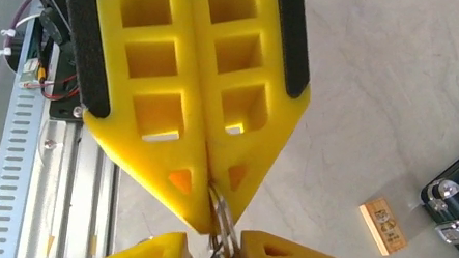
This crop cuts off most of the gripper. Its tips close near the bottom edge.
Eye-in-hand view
> The small wooden block at (380, 228) is on the left or the right of the end effector?
The small wooden block at (380, 228)? right.
> For this image, determine the depth of the small wooden block at (380, 228).
It's 46.6 cm away.
